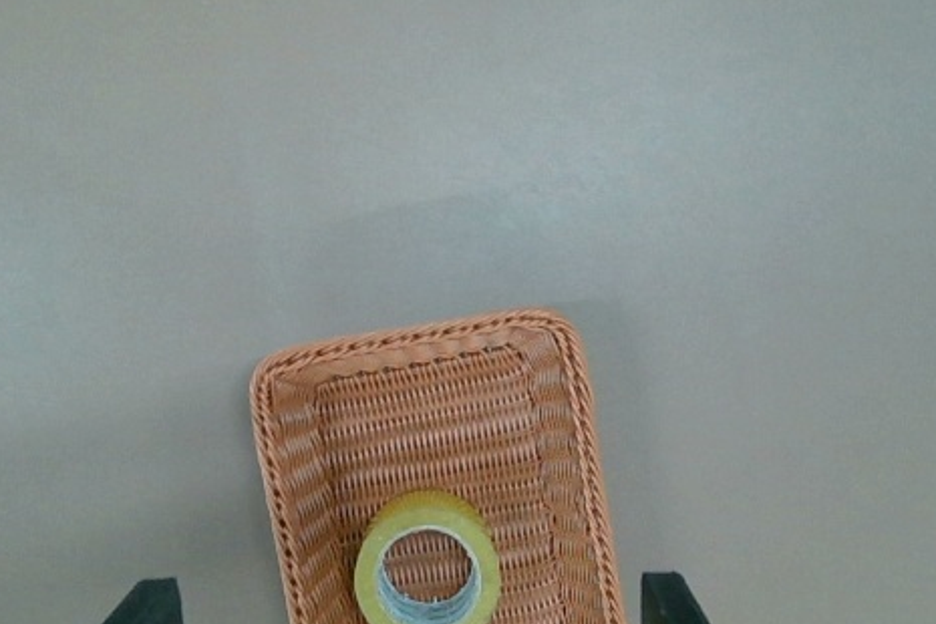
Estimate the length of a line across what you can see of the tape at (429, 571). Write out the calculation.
Real size: about 10.7 cm
Edge pixels: (355, 571), (498, 571)
Size in pixels = 498 - 355 = 143 px
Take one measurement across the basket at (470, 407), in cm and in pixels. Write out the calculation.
Real size: about 24.4 cm
Edge pixels: (282, 576), (608, 523)
Size in pixels = sqrt((608 - 282)^2 + (576 - 523)^2) = 330 px
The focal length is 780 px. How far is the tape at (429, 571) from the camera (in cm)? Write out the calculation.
Distance from the camera = focal length * real size / size in pixels = 780 * 10.7 / 143 = 58.4 cm
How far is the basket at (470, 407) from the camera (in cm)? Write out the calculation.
Distance from the camera = focal length * real size / size in pixels = 780 * 24.4 / 330 = 57.7 cm
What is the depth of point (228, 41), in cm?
60.1
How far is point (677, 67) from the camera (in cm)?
60.8
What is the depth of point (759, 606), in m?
0.637
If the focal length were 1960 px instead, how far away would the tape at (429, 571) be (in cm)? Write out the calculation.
Distance from the camera = focal length * real size / size in pixels = 1960 * 10.7 / 143 = 146.7 cm
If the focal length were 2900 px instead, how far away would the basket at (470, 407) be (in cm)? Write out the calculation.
Distance from the camera = focal length * real size / size in pixels = 2900 * 24.4 / 330 = 214.4 cm
